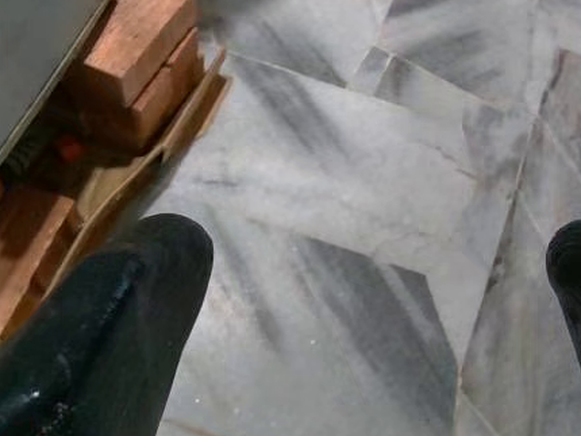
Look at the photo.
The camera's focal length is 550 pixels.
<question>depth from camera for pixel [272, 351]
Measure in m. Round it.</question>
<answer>The depth is 0.77 m.</answer>
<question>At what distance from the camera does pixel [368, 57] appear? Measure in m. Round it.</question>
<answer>I'd estimate 1.03 m.</answer>
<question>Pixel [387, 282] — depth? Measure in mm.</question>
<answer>Maybe 831 mm.</answer>
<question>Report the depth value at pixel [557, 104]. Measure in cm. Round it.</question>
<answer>Its depth is about 103 cm.</answer>
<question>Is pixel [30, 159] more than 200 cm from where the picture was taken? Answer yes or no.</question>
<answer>no</answer>
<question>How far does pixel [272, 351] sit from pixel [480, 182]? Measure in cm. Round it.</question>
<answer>Around 46 cm.</answer>
